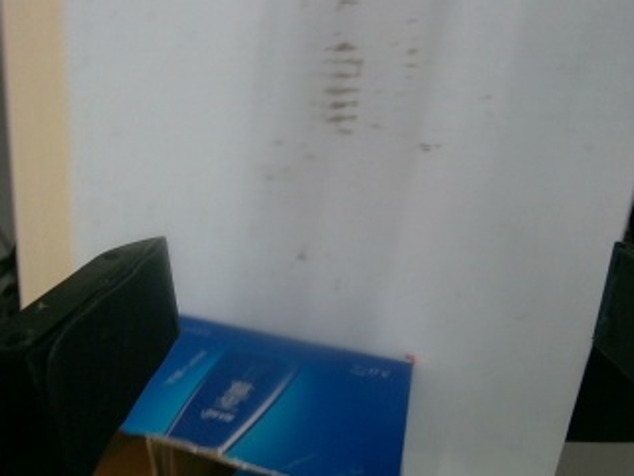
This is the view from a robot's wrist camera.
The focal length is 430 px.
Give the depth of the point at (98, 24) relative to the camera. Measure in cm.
The point at (98, 24) sits about 39.8 cm away.

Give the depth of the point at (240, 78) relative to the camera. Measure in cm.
The point at (240, 78) sits about 37.4 cm away.

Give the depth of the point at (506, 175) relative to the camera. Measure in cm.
The point at (506, 175) sits about 33.5 cm away.

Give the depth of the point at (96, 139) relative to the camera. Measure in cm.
The point at (96, 139) sits about 42.4 cm away.

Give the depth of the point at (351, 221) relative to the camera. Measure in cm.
The point at (351, 221) sits about 37.6 cm away.

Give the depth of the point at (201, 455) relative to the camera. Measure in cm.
The point at (201, 455) sits about 33.4 cm away.

